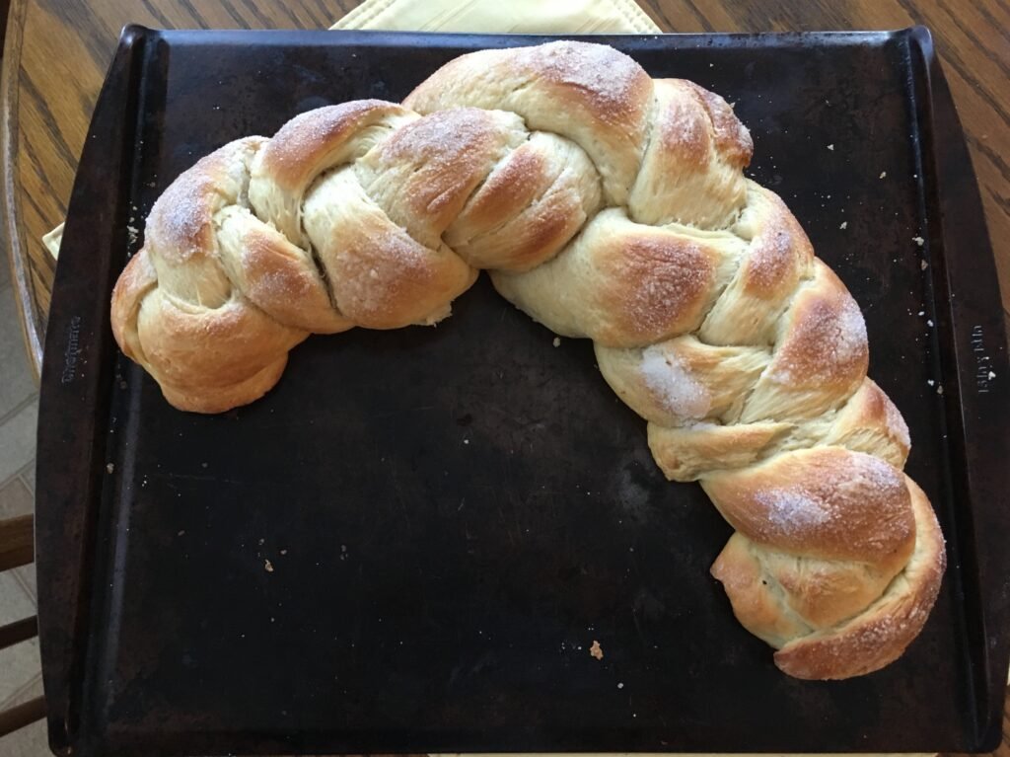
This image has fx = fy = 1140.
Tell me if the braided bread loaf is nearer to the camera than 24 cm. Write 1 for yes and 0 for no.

0

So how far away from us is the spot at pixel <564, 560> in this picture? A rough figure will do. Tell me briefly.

About 54 cm.

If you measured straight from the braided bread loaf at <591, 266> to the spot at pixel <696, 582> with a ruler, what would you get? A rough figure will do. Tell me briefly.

About 16 cm.

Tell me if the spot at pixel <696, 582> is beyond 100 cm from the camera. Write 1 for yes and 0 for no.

0

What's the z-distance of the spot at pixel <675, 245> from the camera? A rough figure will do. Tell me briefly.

Around 47 cm.

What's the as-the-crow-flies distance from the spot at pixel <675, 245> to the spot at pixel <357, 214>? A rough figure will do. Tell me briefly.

About 13 cm, straight-line.

